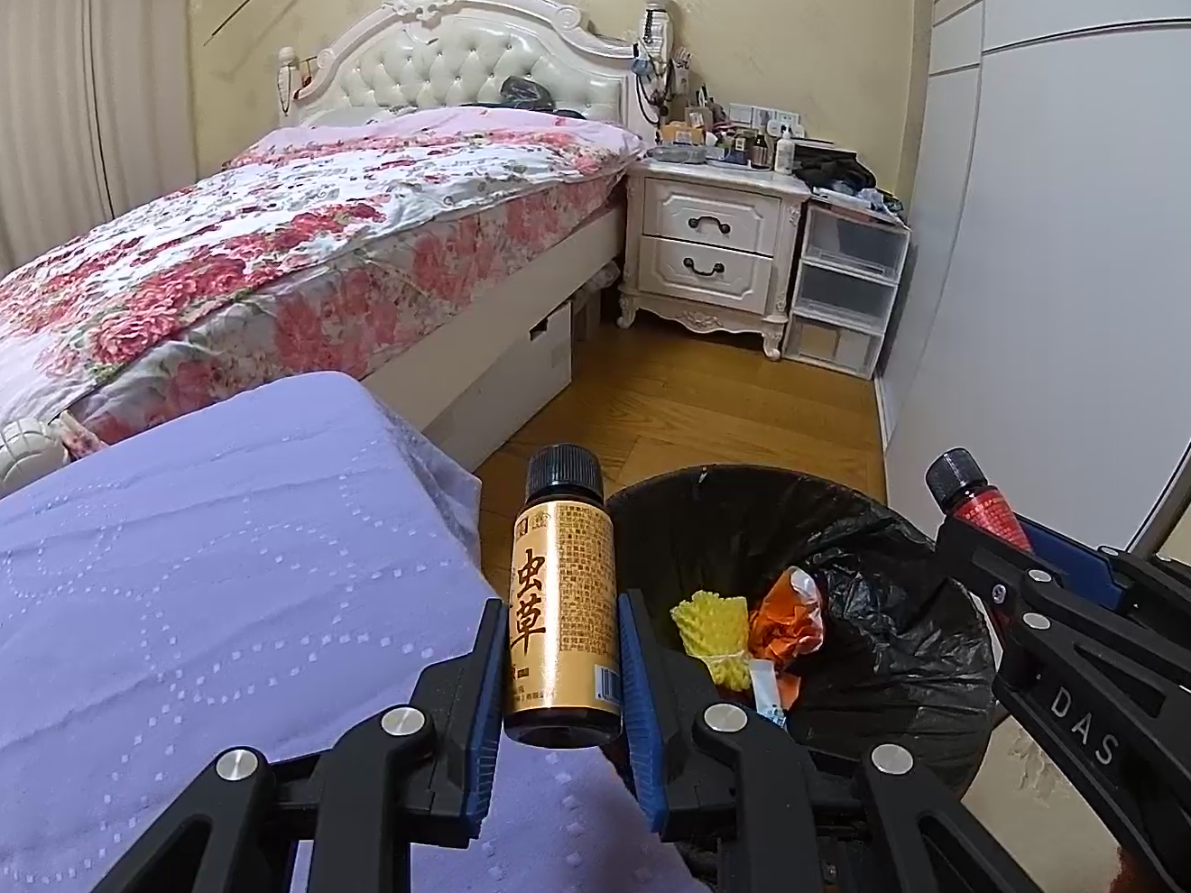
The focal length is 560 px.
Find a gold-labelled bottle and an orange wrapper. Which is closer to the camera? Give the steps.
Gold-labelled bottle: at (564, 621), depth ≈ 10.5 cm
Orange wrapper: at (789, 621), depth ≈ 34.9 cm
Depths: 10.5 < 34.9
Closer: gold-labelled bottle
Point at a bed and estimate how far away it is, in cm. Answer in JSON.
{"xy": [338, 252], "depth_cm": 65.0}
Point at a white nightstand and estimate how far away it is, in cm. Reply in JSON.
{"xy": [713, 252], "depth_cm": 151.2}
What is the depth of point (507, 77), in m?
1.662
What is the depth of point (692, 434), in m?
1.356
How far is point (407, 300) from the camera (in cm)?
79.7
